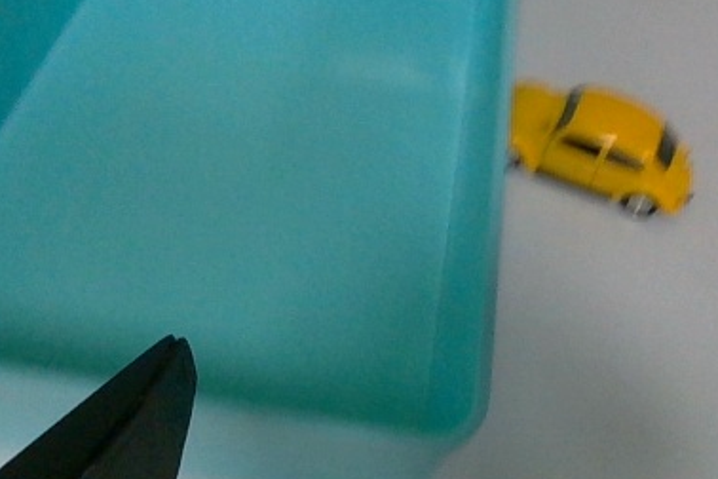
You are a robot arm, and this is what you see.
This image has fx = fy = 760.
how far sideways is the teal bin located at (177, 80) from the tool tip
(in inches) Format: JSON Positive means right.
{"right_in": -5.3}
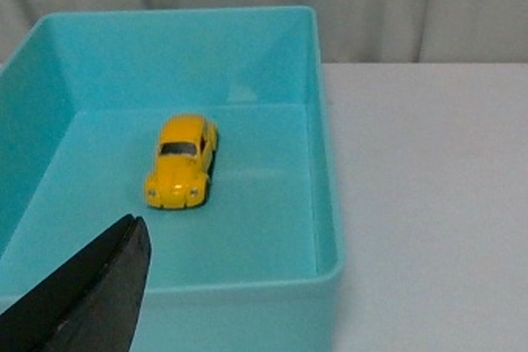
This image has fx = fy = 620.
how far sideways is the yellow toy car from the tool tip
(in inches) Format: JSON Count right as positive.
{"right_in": -4.9}
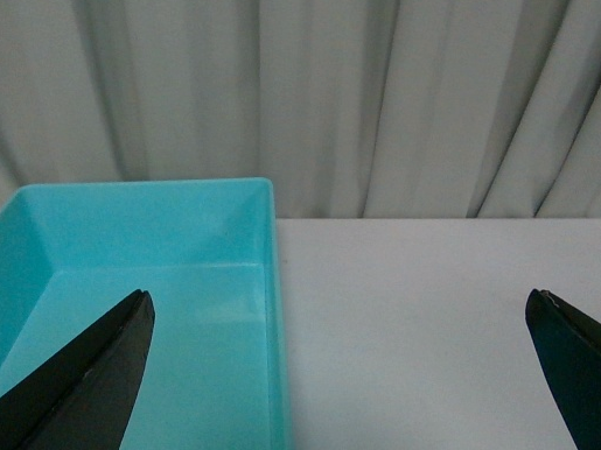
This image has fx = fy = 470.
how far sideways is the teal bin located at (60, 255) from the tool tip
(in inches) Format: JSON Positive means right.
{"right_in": -9.6}
